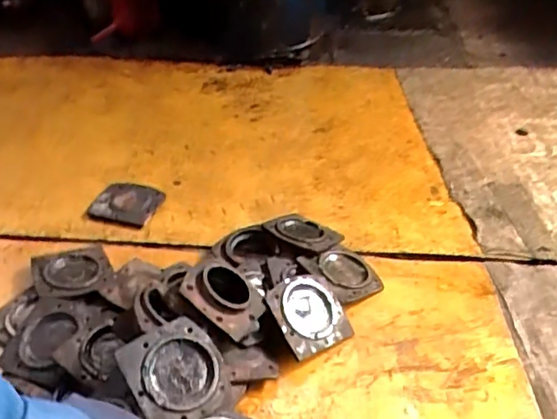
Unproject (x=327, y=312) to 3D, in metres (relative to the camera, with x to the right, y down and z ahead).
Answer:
(0.107, 0.227, 1.195)

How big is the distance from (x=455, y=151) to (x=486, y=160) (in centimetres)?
15.2

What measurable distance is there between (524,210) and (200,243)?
0.968 meters

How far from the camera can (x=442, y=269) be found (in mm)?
1408

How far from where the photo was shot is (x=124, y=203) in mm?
1773

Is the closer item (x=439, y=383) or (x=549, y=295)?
(x=439, y=383)

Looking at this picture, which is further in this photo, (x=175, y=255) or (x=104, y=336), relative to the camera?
(x=175, y=255)

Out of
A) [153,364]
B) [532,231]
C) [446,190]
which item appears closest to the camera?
[153,364]

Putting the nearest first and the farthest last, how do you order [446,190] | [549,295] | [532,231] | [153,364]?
[153,364], [549,295], [532,231], [446,190]

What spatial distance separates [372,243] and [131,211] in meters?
0.762

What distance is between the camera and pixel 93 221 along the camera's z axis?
1.692 m

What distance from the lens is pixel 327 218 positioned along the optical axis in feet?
5.556

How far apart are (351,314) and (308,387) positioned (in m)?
0.224

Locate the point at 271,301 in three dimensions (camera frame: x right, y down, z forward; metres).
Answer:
(-0.016, 0.195, 1.156)

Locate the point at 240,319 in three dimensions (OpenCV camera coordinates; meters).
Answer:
(-0.071, 0.209, 1.034)

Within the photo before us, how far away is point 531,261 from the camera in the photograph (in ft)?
4.613

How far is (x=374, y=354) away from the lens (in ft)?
3.732

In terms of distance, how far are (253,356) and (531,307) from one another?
0.669 metres

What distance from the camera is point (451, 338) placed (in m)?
1.183

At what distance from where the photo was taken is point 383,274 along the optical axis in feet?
4.584

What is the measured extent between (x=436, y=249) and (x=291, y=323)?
0.545m

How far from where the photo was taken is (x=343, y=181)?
197.3 cm

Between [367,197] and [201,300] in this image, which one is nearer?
[201,300]
